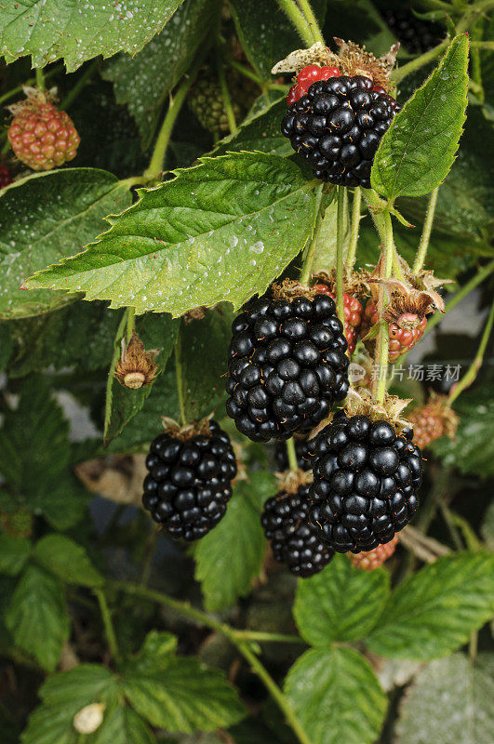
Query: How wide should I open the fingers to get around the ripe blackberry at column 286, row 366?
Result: roughly 2 cm
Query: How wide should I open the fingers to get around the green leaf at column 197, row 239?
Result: roughly 3 cm
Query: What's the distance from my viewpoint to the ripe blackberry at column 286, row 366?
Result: roughly 17 cm
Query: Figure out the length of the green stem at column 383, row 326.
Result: roughly 4 cm
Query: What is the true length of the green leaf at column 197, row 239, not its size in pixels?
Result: roughly 6 cm
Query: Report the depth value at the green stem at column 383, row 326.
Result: roughly 17 cm
